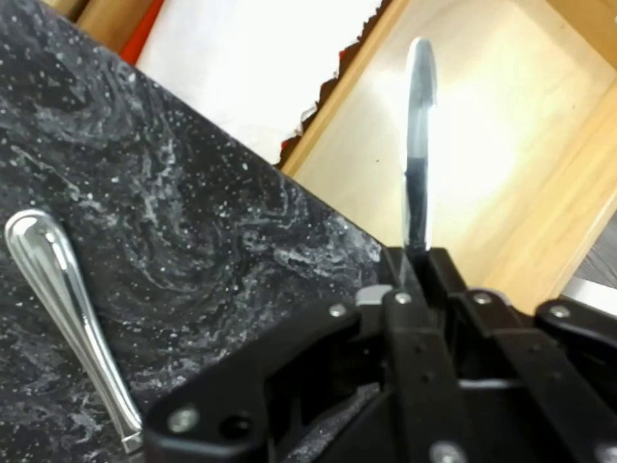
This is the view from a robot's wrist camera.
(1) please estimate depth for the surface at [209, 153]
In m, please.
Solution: 0.211
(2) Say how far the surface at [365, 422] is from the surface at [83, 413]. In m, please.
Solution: 0.177
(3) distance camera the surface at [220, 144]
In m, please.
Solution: 0.212
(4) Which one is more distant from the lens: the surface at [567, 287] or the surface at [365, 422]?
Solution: surface at [567, 287]
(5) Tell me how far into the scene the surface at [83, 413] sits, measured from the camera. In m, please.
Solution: 0.217
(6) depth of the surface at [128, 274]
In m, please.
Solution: 0.212
